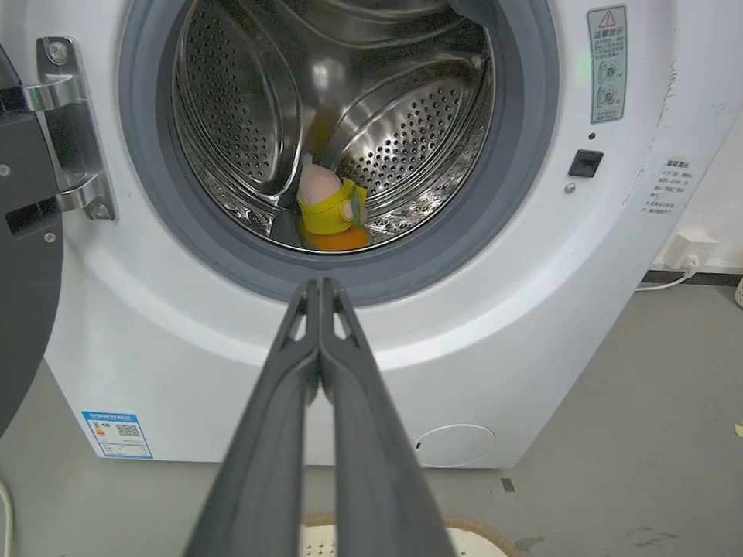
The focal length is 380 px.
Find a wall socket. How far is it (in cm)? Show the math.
Location: (692, 242)
Endpoints: (678, 269), (700, 232)
Apparent size = √((700 − 678)² + (269 − 232)²) = 43 px
Actual size ≈ 10.9 cm
Depth = focal length × actual size ÷ apparent size = 380 × 10.9 ÷ 43 = 96.3 cm
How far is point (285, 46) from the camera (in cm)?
58.5
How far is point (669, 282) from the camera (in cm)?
99.9
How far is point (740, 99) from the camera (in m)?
0.260
